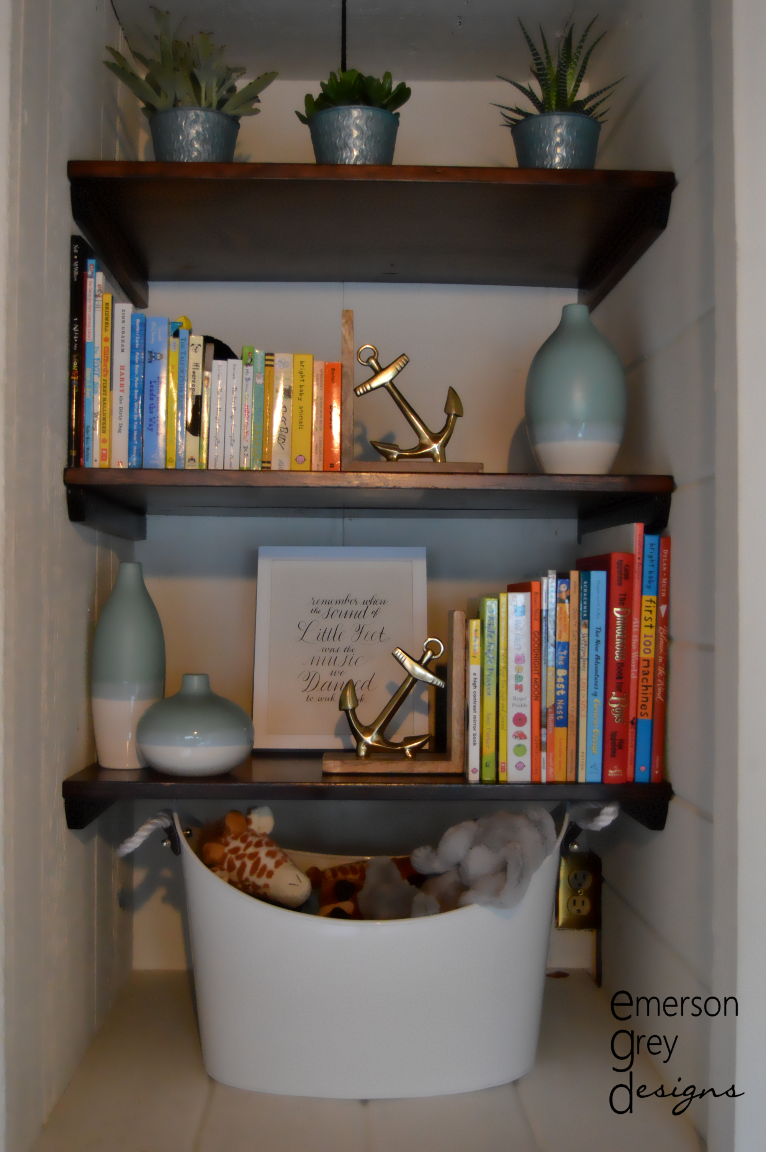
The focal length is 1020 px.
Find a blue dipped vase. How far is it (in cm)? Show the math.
Pixel: (576, 398)
Edges: (575, 472), (576, 304)
Span in pixels = √((576 − 575)² + (472 − 304)²) = 168 px
Physical span ≈ 18.7 cm
Depth = focal length × physical span ÷ span in pixels = 1020 × 18.7 ÷ 168 = 113.5 cm
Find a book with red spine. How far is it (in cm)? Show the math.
Pixel: (635, 656)
Edges: (630, 780), (639, 524)
Span in pixels = √((639 − 630)² + (780 − 524)²) = 256 px
Physical span ≈ 27.7 cm
Depth = focal length × physical span ÷ span in pixels = 1020 × 27.7 ÷ 256 = 110.4 cm
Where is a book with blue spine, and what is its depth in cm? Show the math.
Pixel: (647, 660)
Edges: (640, 782), (652, 536)
Span in pixels = √((652 − 640)² + (782 − 536)²) = 246 px
Physical span ≈ 26.8 cm
Depth = focal length × physical span ÷ span in pixels = 1020 × 26.8 ÷ 246 = 111.1 cm
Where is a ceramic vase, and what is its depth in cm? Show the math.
Pixel: (126, 668)
Edges: (117, 767), (135, 565)
Span in pixels = √((135 − 117)² + (767 − 565)²) = 203 px
Physical span ≈ 22.8 cm
Depth = focal length × physical span ÷ span in pixels = 1020 × 22.8 ÷ 203 = 114.6 cm
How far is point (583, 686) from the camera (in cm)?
111.6
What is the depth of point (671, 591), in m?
1.11
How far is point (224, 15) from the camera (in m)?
1.23
